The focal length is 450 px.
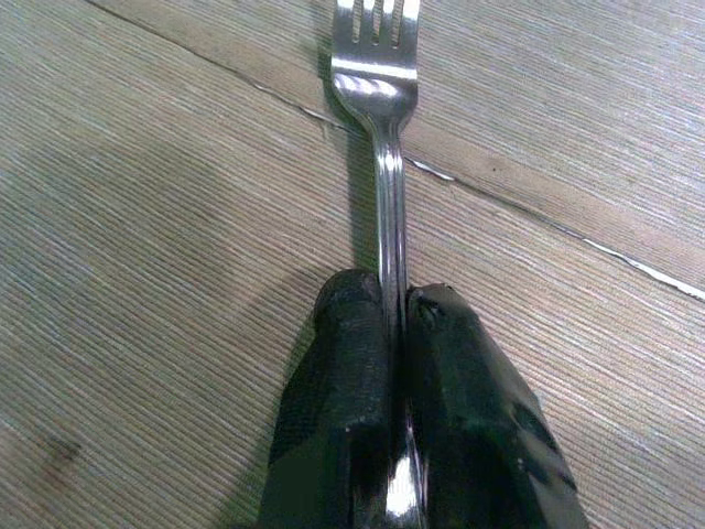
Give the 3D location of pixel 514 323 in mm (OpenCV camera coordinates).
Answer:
(37, 14, 106)

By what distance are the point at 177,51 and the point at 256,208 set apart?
5.6cm

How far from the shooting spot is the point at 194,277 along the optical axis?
0.352 feet

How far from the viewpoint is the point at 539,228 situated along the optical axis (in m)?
0.11

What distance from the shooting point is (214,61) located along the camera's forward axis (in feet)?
0.41

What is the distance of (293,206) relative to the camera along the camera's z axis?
112 mm

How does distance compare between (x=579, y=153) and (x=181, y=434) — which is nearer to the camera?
(x=181, y=434)

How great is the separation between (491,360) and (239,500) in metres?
0.06

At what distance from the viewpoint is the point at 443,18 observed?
0.437 ft

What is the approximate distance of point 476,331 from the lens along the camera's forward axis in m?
0.08

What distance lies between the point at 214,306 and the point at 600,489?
0.09 metres

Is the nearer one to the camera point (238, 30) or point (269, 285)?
point (269, 285)

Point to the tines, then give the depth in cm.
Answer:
(376, 21), 11.5 cm

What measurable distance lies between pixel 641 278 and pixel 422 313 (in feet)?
0.20

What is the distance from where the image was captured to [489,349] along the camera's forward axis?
0.237 feet

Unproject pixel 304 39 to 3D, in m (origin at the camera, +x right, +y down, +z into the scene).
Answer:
(-0.015, -0.065, 0.128)

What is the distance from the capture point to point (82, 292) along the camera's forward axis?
4.18 inches
